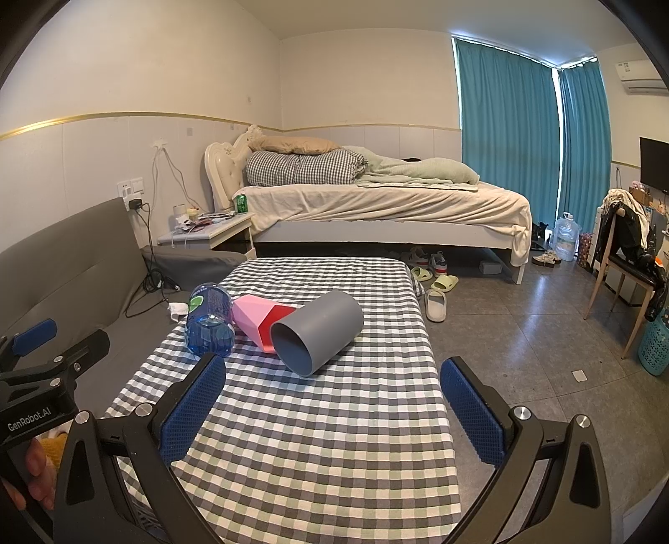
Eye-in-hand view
1. Which of the bed near x=376, y=209 or the surface at x=504, y=412 is the shorter distance from the camera?
[A] the surface at x=504, y=412 [B] the bed near x=376, y=209
[A]
2. From this vantage point, how far off is the checked table near x=317, y=439?
[A] 206 mm [B] 299 mm [C] 627 mm [D] 433 mm
[A]
3. I'm checking: the pink faceted cup near x=259, y=320 further than 100 mm from the camera?
[A] No [B] Yes
[B]
4. Quick one: depth of the surface at x=268, y=203?
[A] 1540 mm [B] 722 mm [C] 3288 mm
[A]
5. i need the depth for the grey cup near x=317, y=337
[A] 264 mm [B] 143 mm [C] 78 mm
[A]
6. Please report the distance between the lens and the surface at x=408, y=285.
[A] 475 mm [B] 731 mm
[A]
7. Given the surface at x=462, y=347 and the surface at x=484, y=111, return the one farther from the camera.
[A] the surface at x=462, y=347 [B] the surface at x=484, y=111
[B]
